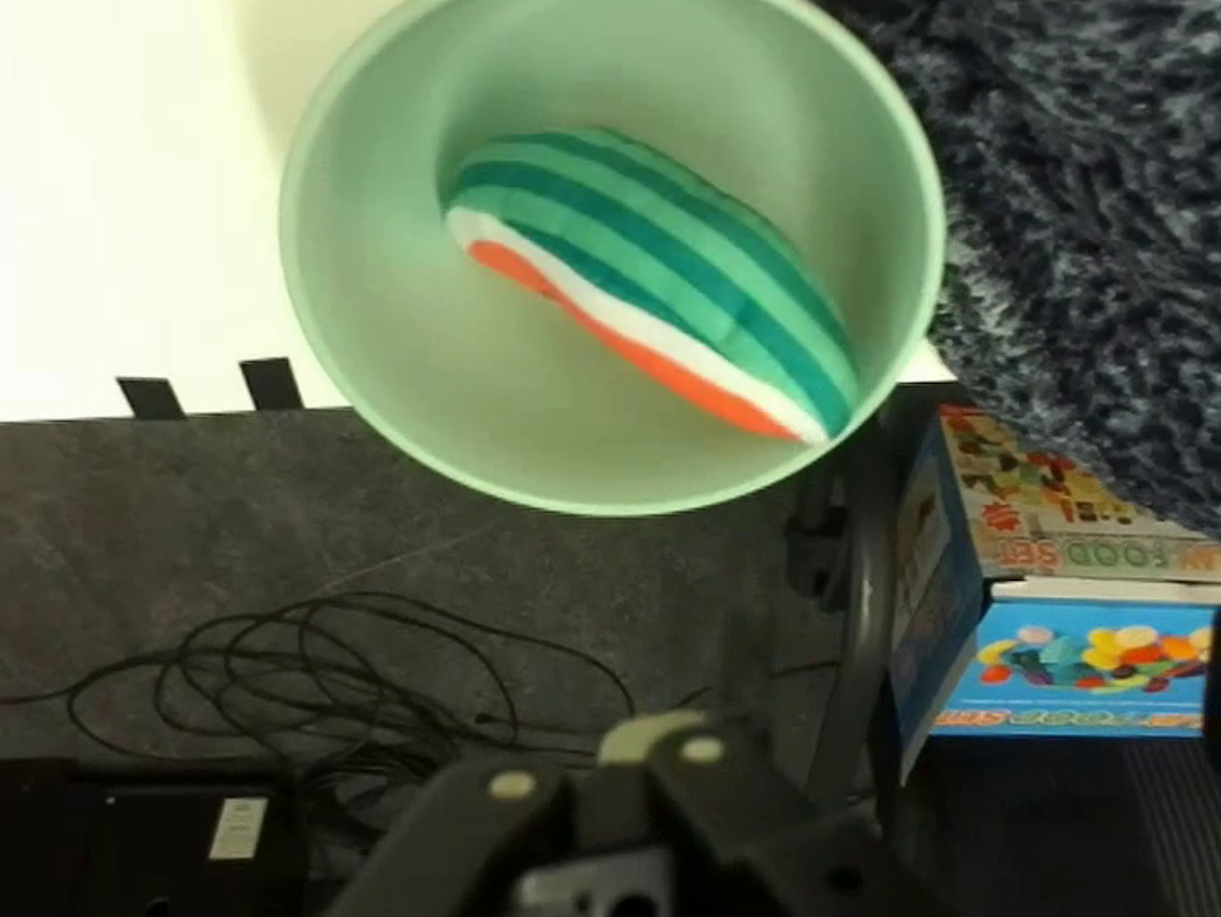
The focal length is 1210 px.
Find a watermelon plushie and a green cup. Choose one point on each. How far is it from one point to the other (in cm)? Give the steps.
Watermelon plushie: at (581, 214), depth ≈ 30.3 cm
Green cup: at (641, 40), depth ≈ 32.1 cm
Gap across the image ≈ 5.2 cm
Depth gap = 32.1 − 30.3 = 1.8 cm
Total distance = √(gap across the image² + depth gap²) = √(5.2² + 1.8²) = 5.5 cm
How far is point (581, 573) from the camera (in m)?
1.616
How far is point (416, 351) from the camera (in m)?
0.339
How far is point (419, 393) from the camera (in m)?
0.340
